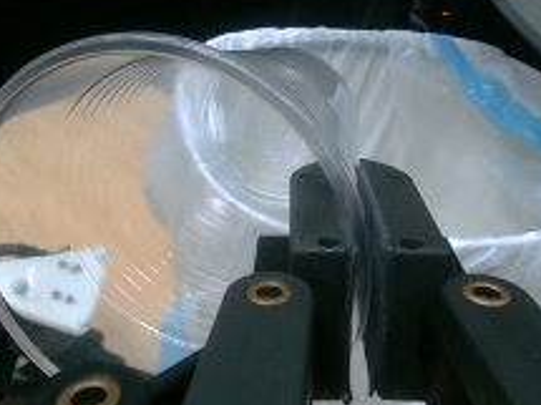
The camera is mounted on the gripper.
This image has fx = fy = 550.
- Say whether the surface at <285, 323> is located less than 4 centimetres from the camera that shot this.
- no
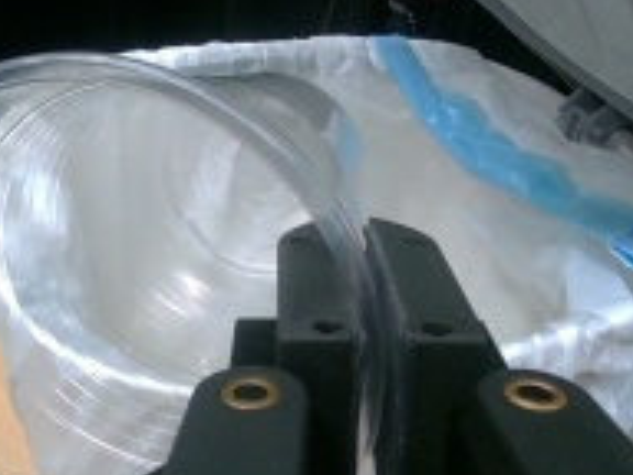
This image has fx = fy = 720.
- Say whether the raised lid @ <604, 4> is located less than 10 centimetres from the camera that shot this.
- no
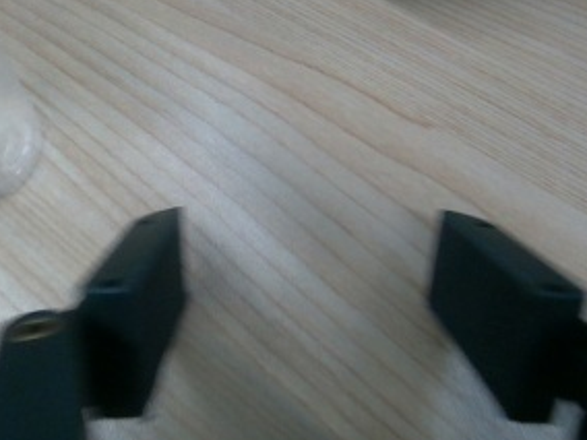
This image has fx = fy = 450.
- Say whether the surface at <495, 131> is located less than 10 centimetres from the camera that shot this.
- no
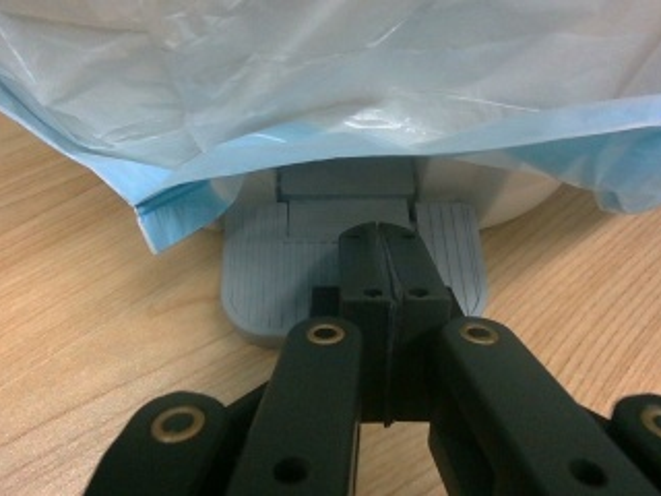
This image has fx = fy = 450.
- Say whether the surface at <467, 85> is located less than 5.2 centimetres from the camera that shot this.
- no
